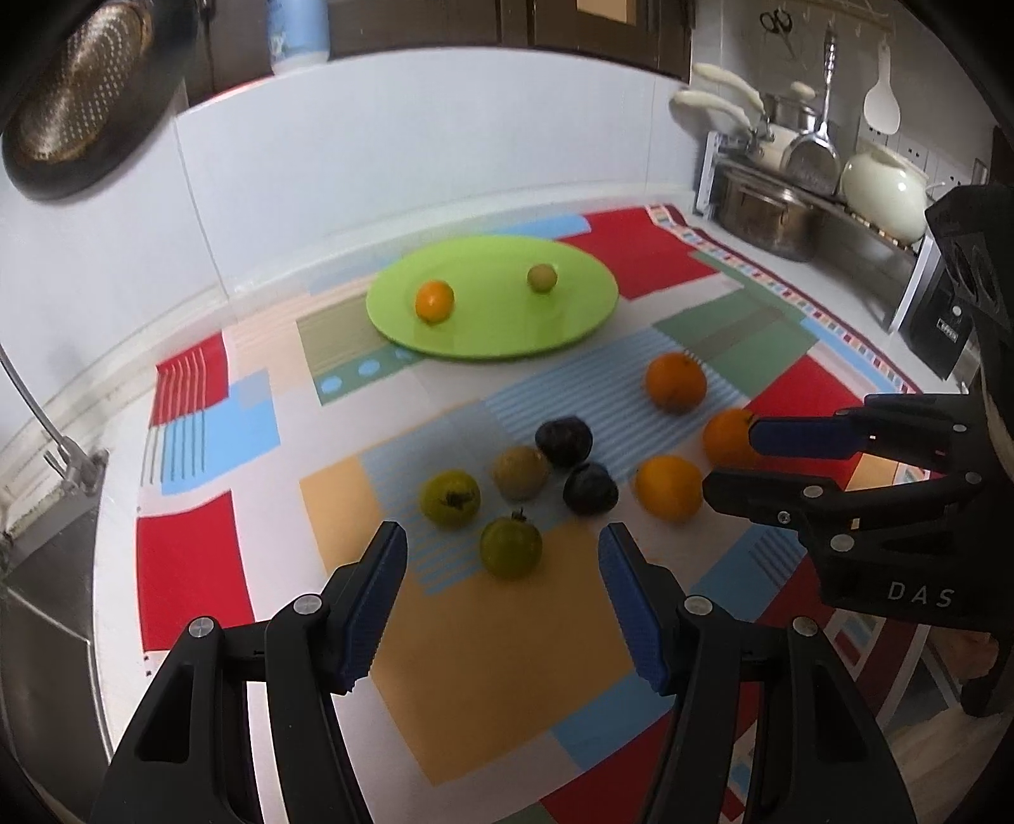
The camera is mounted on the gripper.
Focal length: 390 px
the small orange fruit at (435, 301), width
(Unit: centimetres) 3.2 centimeters.
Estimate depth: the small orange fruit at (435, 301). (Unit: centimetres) 29.0 centimeters.
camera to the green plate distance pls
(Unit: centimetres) 28.5 centimeters.
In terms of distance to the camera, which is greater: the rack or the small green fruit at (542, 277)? The rack.
